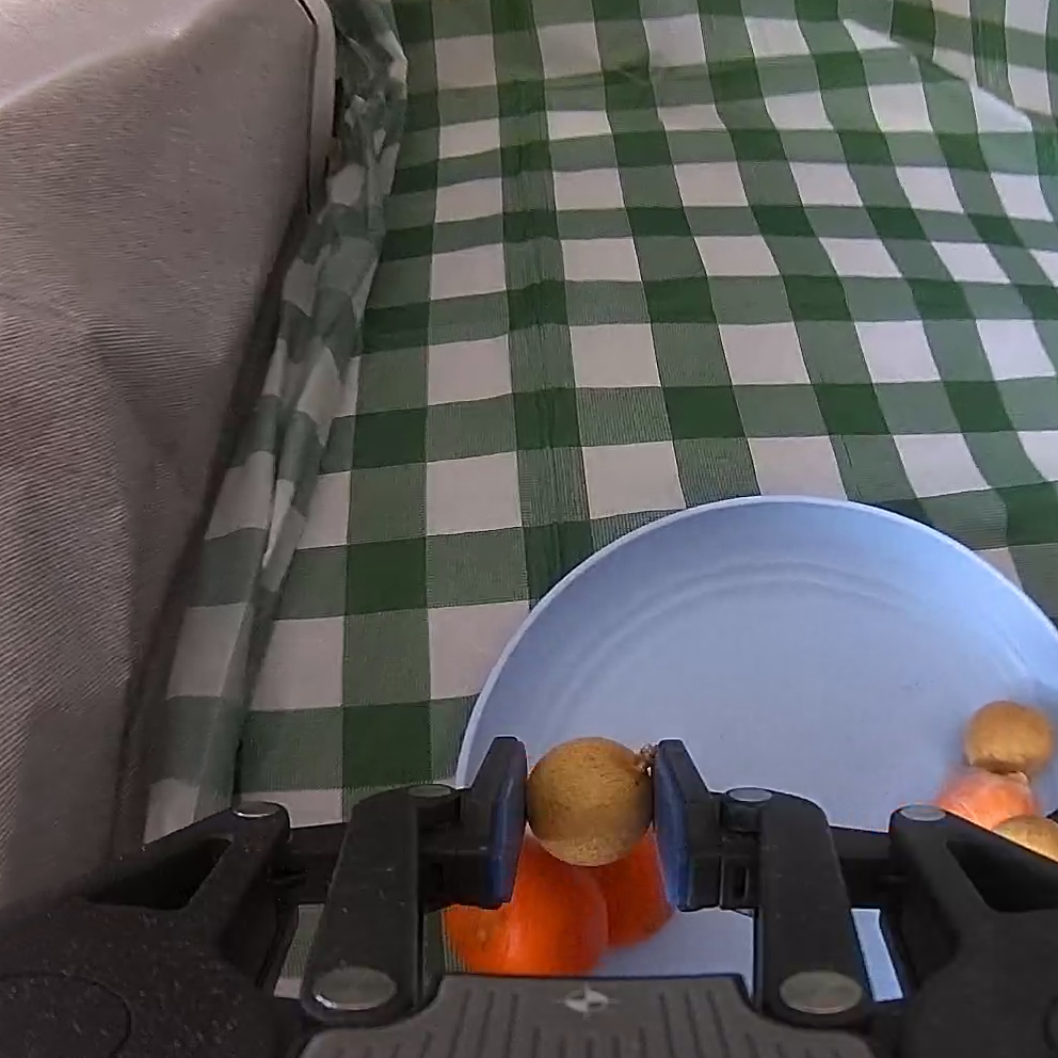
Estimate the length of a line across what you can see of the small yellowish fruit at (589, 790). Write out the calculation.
True size ~ 2.3 cm
Edges: (589, 737), (589, 865)
Apparent size = 865 - 737 = 128 px
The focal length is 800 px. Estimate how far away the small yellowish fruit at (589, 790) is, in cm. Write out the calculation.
Depth = focal length * true size / apparent size = 800 * 2.3 / 128 = 14.4 cm
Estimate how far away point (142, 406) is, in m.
0.203
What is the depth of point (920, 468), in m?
0.287
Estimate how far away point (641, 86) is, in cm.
38.9
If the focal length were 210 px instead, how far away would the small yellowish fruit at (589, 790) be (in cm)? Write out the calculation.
Depth = focal length * true size / apparent size = 210 * 2.3 / 128 = 3.8 cm
